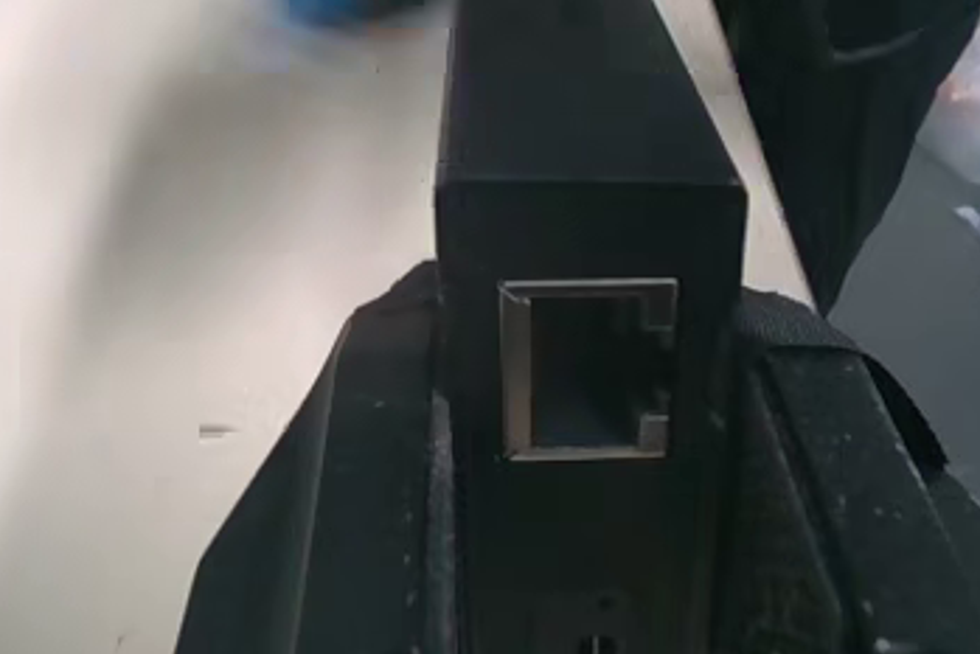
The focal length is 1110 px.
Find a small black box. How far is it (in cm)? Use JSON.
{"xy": [591, 195], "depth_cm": 7.2}
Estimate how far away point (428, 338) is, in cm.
8.1
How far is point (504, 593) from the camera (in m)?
0.081
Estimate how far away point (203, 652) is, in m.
0.061
